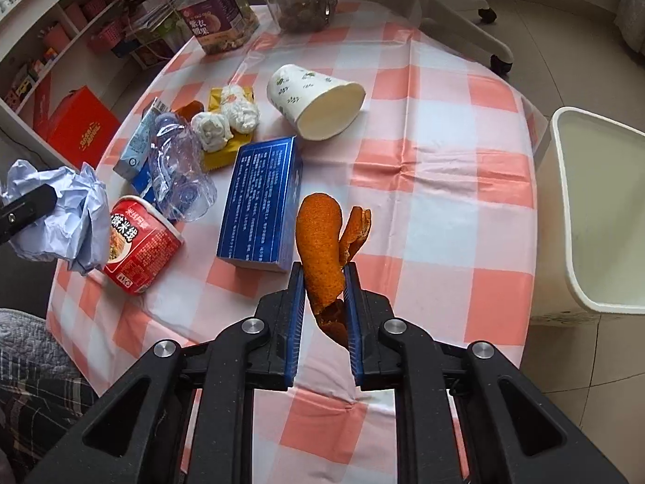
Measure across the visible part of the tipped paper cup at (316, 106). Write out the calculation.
Real span ≈ 9.7 cm
Edges: (266, 92), (355, 118)
Apparent span = sqrt((355 - 266)^2 + (118 - 92)^2) = 93 px
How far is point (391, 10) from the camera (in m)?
0.41
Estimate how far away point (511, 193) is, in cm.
21.4
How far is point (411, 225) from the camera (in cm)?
22.5
